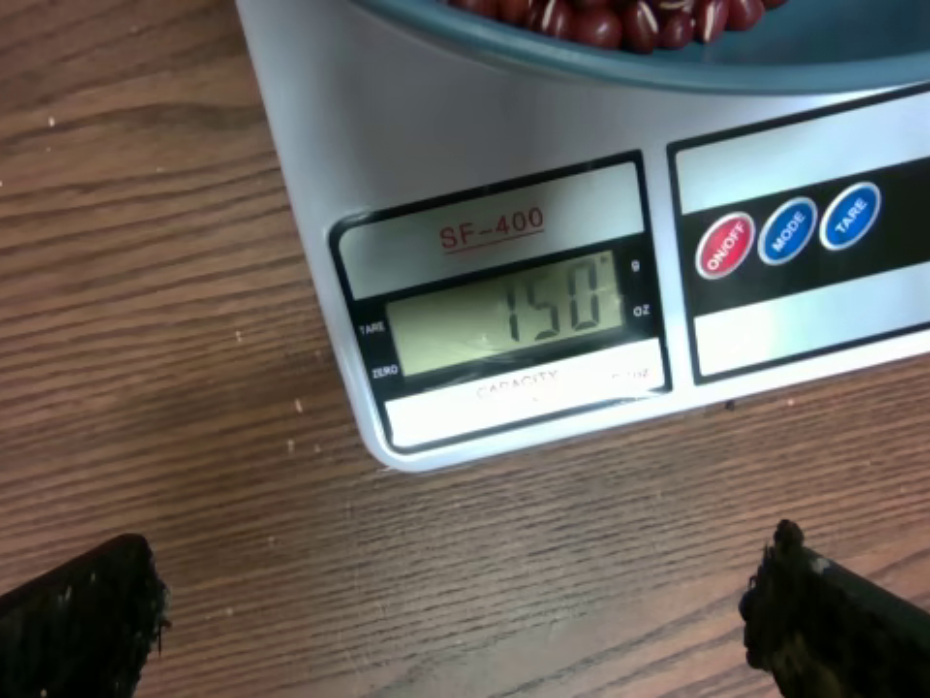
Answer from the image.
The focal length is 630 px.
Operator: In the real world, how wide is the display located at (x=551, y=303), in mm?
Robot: About 17mm.
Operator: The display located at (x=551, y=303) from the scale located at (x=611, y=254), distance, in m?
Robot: About 0.017m.
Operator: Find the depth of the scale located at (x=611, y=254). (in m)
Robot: The depth is 0.139m.
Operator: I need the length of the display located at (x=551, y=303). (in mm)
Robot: About 51mm.
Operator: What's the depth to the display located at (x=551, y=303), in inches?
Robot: Depth: 5.6in.
